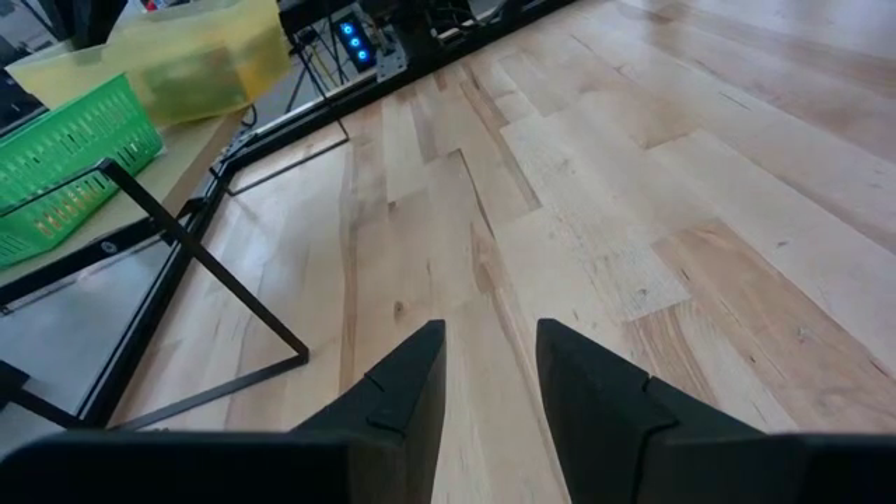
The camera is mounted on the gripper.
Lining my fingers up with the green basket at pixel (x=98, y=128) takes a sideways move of nine inches to the left.
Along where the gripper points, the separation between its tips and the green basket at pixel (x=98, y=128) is eight inches.
